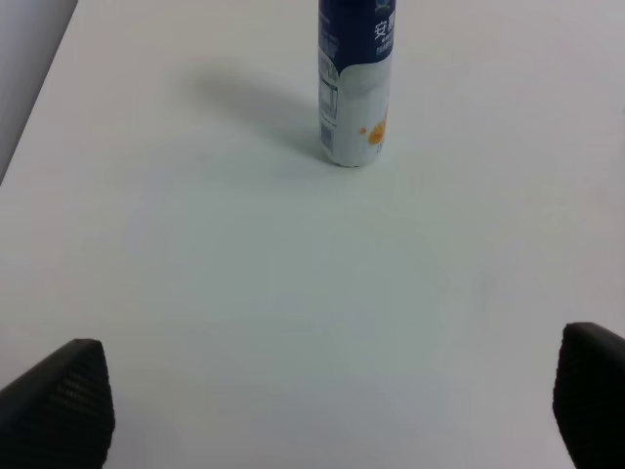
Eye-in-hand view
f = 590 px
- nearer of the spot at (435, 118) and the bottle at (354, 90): the bottle at (354, 90)
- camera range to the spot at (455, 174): 41 cm
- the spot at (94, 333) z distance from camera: 34 cm
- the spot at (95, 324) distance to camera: 34 cm
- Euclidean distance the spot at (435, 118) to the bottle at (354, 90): 11 cm
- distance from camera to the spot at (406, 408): 31 cm
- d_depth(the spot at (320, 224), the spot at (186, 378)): 6 cm
